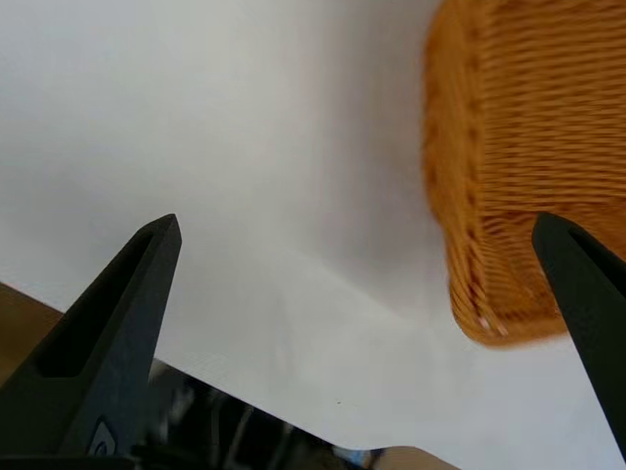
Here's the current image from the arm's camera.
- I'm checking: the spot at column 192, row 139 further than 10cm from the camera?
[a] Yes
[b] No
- a
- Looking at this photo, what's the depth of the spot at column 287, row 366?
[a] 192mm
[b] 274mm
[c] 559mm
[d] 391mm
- b
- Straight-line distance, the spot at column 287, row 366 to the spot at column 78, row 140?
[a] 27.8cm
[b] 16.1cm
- b
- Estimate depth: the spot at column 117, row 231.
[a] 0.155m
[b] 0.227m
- b
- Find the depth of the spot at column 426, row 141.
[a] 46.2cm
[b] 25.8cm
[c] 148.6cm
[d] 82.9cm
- b
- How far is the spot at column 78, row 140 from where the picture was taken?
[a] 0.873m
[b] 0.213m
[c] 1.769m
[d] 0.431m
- b
